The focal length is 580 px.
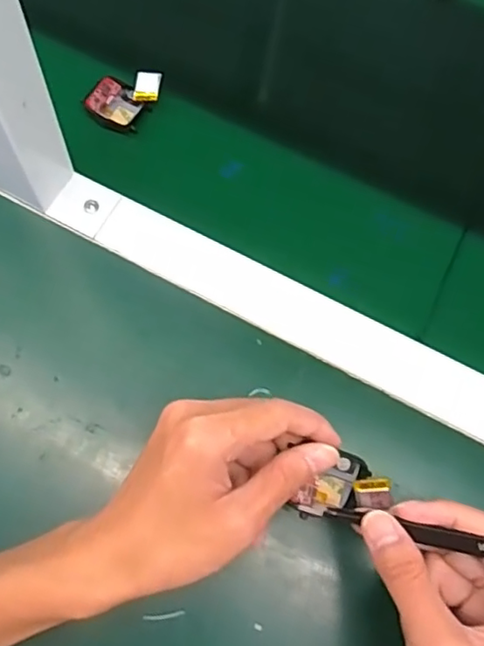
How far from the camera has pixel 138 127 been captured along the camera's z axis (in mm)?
426

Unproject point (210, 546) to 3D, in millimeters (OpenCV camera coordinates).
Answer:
(-16, 106, 286)

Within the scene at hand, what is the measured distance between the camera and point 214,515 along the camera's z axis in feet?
0.940

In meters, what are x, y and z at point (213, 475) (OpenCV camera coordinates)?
(-0.015, 0.073, 0.285)

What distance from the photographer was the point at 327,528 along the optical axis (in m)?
0.360

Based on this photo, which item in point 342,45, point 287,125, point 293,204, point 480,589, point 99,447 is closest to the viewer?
point 480,589

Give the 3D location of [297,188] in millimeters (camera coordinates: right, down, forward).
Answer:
(39, -97, 419)

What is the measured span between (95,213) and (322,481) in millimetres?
230

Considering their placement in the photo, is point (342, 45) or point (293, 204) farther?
point (342, 45)

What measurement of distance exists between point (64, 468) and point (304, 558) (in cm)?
15.2

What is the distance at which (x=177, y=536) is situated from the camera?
283 millimetres

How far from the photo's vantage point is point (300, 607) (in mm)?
344

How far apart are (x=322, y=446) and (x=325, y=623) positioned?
10.6 cm

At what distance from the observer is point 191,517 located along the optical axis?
0.283m

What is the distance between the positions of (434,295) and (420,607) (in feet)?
0.661

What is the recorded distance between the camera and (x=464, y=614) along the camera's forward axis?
1.040ft

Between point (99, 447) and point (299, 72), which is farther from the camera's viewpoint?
point (299, 72)

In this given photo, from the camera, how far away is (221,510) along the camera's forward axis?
0.288 m

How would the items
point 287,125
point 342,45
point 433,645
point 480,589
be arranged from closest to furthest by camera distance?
1. point 433,645
2. point 480,589
3. point 342,45
4. point 287,125

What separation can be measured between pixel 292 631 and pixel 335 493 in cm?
8.0

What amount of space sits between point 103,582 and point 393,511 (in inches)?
5.88

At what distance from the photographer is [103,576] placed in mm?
281

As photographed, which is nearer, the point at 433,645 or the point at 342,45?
the point at 433,645
